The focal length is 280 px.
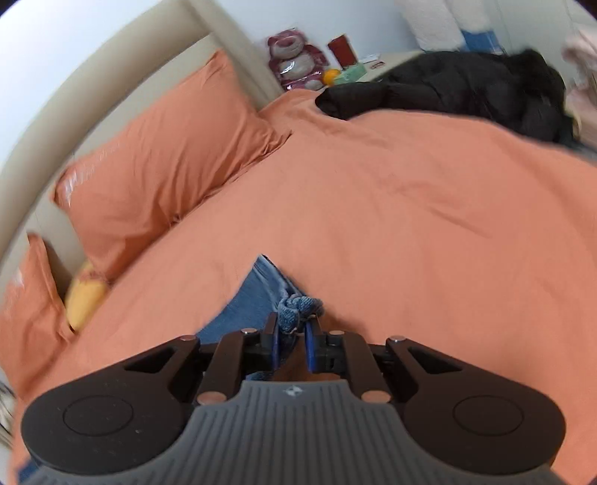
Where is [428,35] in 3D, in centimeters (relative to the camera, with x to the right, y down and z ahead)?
(43.9, -75.9, 64.5)

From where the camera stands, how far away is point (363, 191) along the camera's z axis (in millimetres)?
299

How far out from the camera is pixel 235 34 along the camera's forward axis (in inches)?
25.76

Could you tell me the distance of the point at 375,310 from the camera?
198mm

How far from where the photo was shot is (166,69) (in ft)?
2.120

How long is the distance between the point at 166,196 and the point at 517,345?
0.637 meters

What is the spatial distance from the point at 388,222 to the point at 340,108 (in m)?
0.329

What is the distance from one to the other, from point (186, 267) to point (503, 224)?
0.421m

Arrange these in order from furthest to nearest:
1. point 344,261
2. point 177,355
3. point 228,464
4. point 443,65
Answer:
1. point 443,65
2. point 344,261
3. point 177,355
4. point 228,464

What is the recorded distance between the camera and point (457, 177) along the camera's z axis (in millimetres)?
233

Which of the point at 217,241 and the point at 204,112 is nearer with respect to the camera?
the point at 217,241

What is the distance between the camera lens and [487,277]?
163 mm

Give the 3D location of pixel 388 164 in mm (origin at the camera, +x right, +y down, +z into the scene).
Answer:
(105, -108, 307)

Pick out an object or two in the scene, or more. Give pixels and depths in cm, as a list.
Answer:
- orange sheet [410, 224]: 23.3 cm
- beige headboard [112, 86]: 59.7 cm
- pink plush bear [293, 60]: 79.8 cm
- black jacket [466, 86]: 46.1 cm
- yellow plush toy [84, 299]: 56.5 cm
- leg [250, 299]: 23.5 cm

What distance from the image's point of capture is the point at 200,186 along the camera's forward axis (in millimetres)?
568

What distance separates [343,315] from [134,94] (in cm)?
89.9

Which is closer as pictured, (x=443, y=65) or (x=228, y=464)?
(x=228, y=464)

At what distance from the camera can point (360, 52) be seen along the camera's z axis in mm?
881
